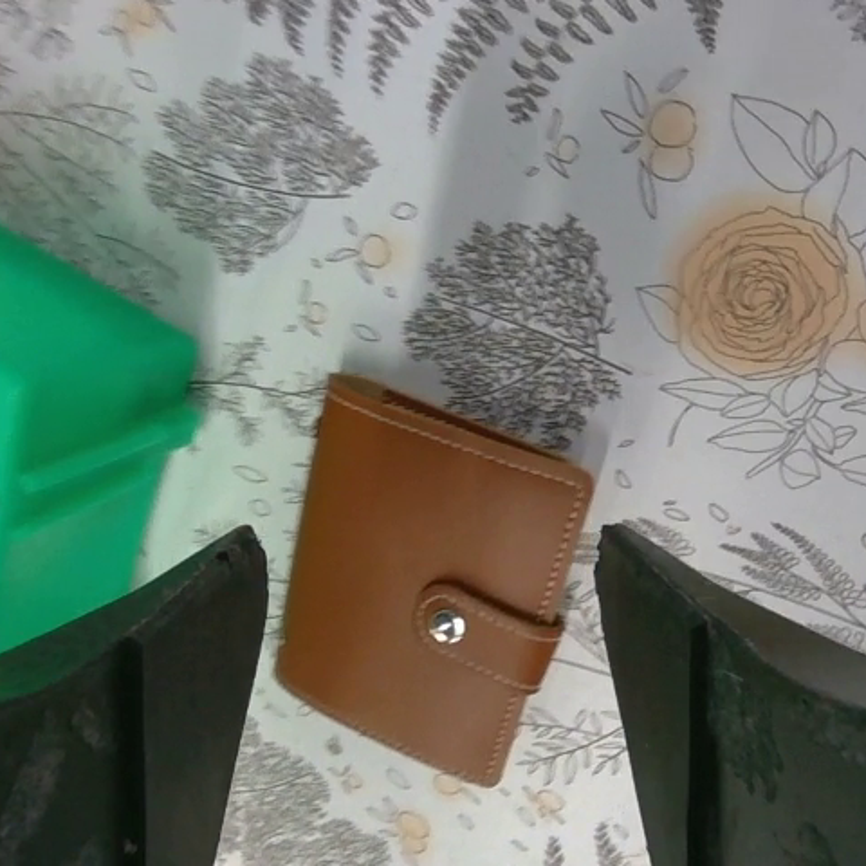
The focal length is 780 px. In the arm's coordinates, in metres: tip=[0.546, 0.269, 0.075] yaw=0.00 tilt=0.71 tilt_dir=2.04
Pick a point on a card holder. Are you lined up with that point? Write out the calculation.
Card holder: at (446, 509)
Going straight down, the gripper lands at: (508, 465)
Error right in the image ≈ -0.016 m
Error up in the image ≈ -0.013 m
Image right, in the arm's axes = (cos(yaw), sin(yaw)) = (cos(0.00), sin(0.00)) = (1.000, 0.000)
Image up, in the arm's axes = (-sin(yaw), cos(yaw)) = (0.000, 1.000)
Move = error right · image right + error up · image up = -0.016 · (1.000, 0.000) + (-0.013) · (0.000, 1.000) = (-0.016, -0.013) m
Target = tip + move = (0.546, 0.269) + (-0.016, -0.013) = (0.530, 0.256) m
Length of the move = √((-0.016)² + (-0.013)²) = 0.021 m
Lined up (within 0.02 m)? 0.021 ≥ 0.02, so no
